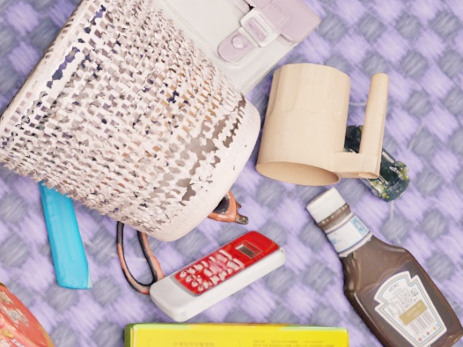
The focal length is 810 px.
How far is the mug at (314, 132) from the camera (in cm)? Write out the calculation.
Edges: (263, 124), (384, 124)
Real size parallel to the image plane ≈ 12.0 cm
Size in the image = 384 - 263 = 121 px
Depth = focal length * real size / size in the image = 810 * 12.0 / 121 = 80.3 cm
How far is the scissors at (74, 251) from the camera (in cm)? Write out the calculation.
Edges: (42, 208), (248, 220)
Real size parallel to the image plane ≈ 20.8 cm
Size in the image = sqrt((248 - 42)^2 + (220 - 208)^2) = 206 px
Depth = focal length * real size / size in the image = 810 * 20.8 / 206 = 81.8 cm
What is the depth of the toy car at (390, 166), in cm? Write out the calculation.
Edges: (345, 134), (406, 189)
Real size parallel to the image plane ≈ 8.5 cm
Size in the image = sqrt((406 - 345)^2 + (189 - 134)^2) = 82 px
Depth = focal length * real size / size in the image = 810 * 8.5 / 82 = 84.0 cm
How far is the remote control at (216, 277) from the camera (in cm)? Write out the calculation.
Edges: (159, 308), (277, 243)
Real size parallel to the image plane ≈ 13.0 cm
Size in the image = sqrt((277 - 159)^2 + (308 - 243)^2) = 135 px
Depth = focal length * real size / size in the image = 810 * 13.0 / 135 = 78.0 cm
